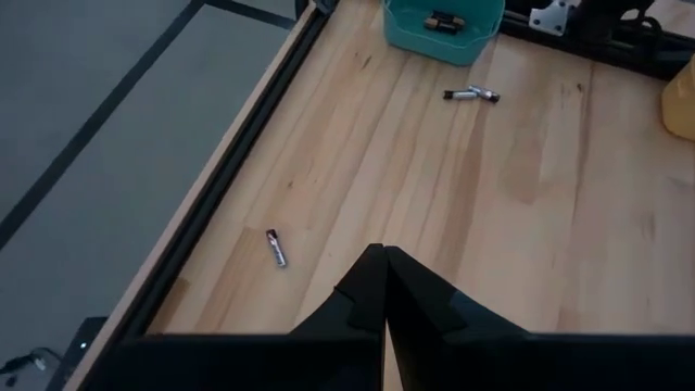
[INFO] nearest pick (the point at <91, 209>, the point at <251, 106>): the point at <251, 106>
[INFO] more distant of the point at <102, 105> / the point at <622, 264>: the point at <102, 105>
[INFO] distance camera to the point at <599, 218>: 40.9 cm
[INFO] the point at <666, 316> z distance from camera: 36.6 cm
[INFO] the point at <337, 110> z-depth: 46.0 cm
[INFO] real distance the point at <666, 316> to the point at <337, 110>: 43.4 cm
[INFO] true distance the point at <102, 105> to the point at <251, 106>: 139.7 cm
